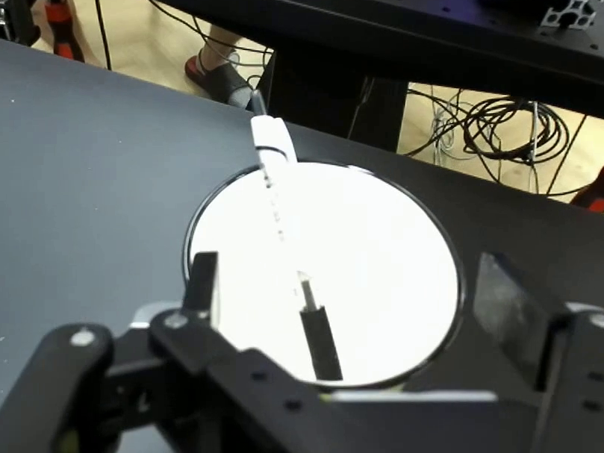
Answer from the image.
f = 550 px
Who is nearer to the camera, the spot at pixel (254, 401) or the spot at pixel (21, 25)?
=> The spot at pixel (254, 401) is closer to the camera.
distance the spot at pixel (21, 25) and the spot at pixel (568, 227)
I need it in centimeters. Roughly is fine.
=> I get 42 cm.
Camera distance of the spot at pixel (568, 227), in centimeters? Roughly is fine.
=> Around 34 cm.
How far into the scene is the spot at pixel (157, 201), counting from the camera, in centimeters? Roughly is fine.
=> I'd estimate 30 cm.
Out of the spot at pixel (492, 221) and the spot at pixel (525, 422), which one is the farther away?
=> The farther one is the spot at pixel (492, 221).
